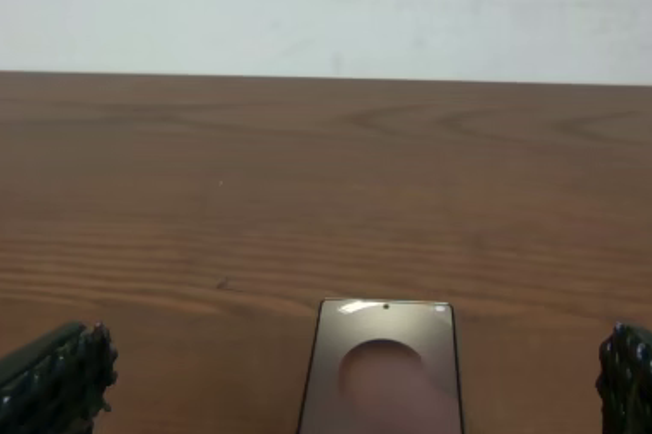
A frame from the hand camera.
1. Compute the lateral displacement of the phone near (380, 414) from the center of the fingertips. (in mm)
right: 12 millimeters
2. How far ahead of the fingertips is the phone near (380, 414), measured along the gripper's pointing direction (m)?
0.115 meters
